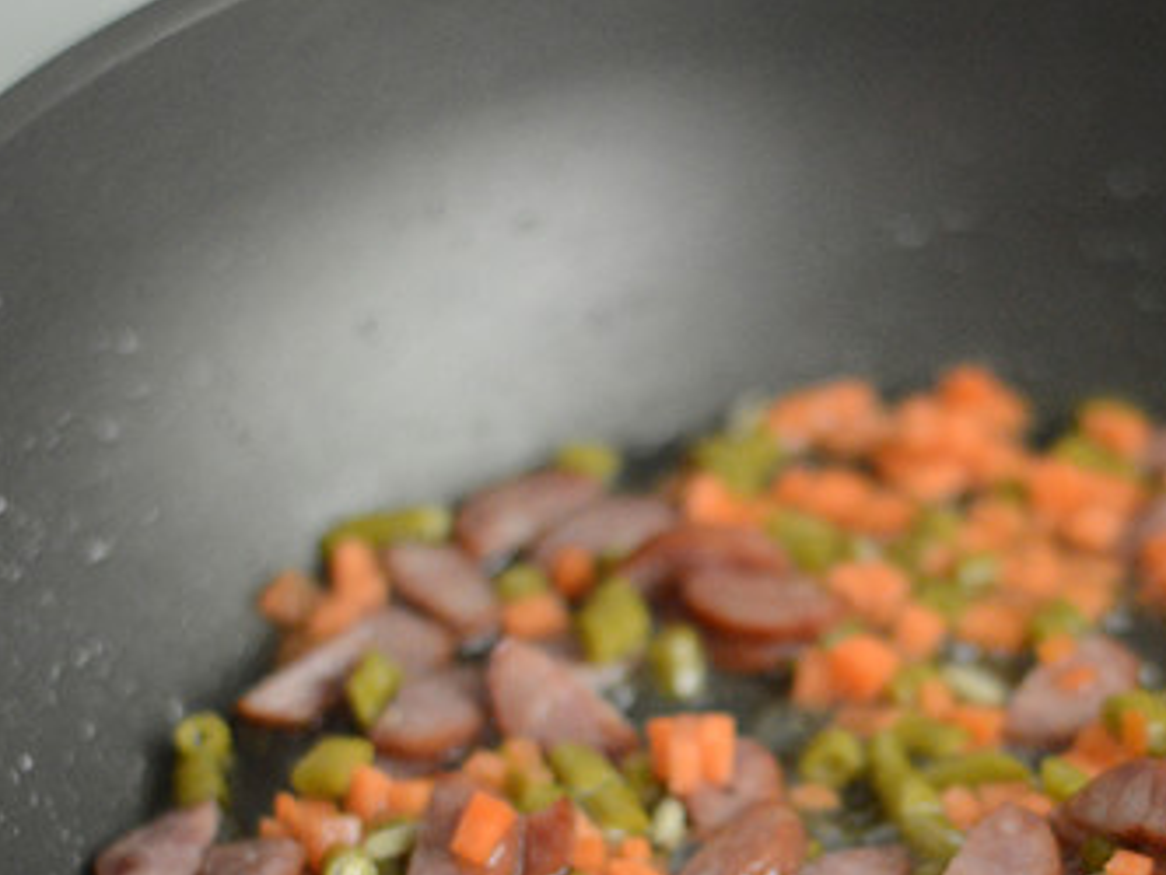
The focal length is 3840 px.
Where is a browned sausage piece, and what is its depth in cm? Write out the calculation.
Position in the image: (337, 659)
Edges: (239, 712), (439, 624)
Size in the image = sqrt((439 - 239)^2 + (712 - 624)^2) = 219 px
Real size: about 2.8 cm
Distance from the camera = focal length * real size / size in the image = 3840 * 2.8 / 219 = 49.1 cm
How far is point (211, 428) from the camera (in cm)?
49.5
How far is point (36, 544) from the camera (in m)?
0.47
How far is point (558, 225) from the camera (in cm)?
52.0
